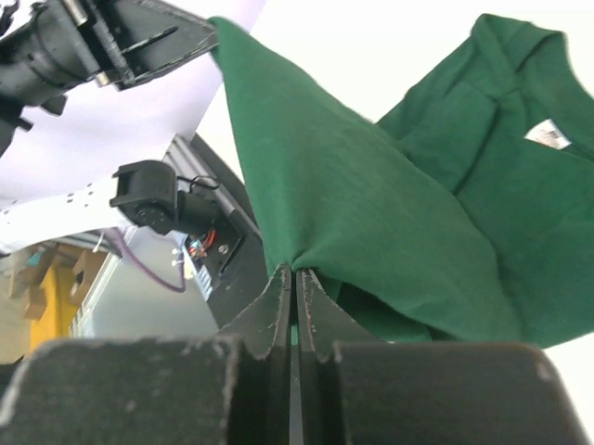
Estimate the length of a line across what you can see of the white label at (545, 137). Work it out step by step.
True size ≈ 2.3 cm
Opposite edges: (535, 126), (555, 148)
Apparent size = sqrt((555 - 535)^2 + (148 - 126)^2) = 30 px
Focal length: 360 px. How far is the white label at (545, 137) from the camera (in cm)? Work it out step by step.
Depth = focal length * true size / apparent size = 360 * 2.3 / 30 = 27.6 cm
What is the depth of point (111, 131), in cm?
73.5
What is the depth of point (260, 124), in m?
0.180
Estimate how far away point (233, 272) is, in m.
0.493
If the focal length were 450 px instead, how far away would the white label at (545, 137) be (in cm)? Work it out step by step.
Depth = focal length * true size / apparent size = 450 * 2.3 / 30 = 34.5 cm
